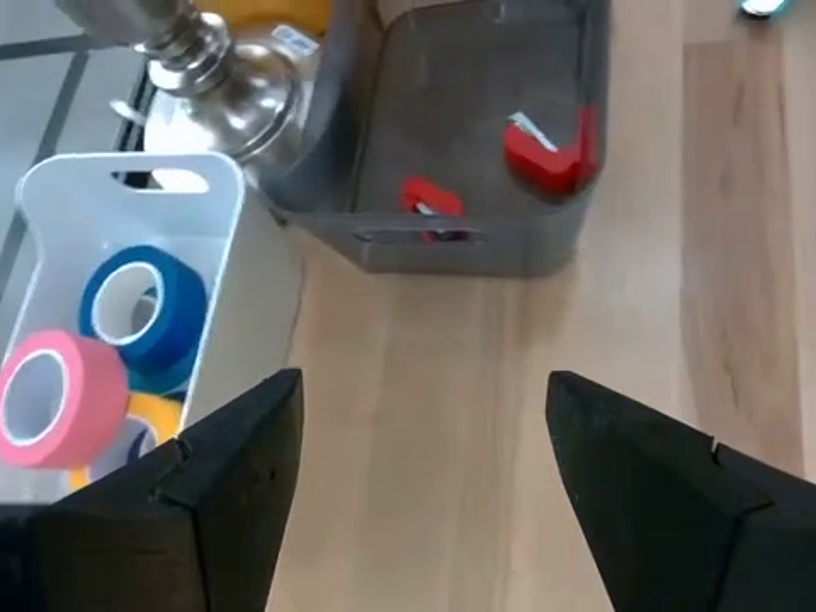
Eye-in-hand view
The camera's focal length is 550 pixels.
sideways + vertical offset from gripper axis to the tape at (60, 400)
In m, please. 0.155 metres left and 0.067 metres down
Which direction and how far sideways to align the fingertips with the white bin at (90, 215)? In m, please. 0.172 metres left
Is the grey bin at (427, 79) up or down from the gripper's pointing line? Up
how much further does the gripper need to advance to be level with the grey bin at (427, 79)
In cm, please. Roughly 25.7 centimetres
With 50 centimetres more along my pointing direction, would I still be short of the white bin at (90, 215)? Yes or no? No
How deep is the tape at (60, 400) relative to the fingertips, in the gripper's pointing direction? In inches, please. Roughly 4.8 inches
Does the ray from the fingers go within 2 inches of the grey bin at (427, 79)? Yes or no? No
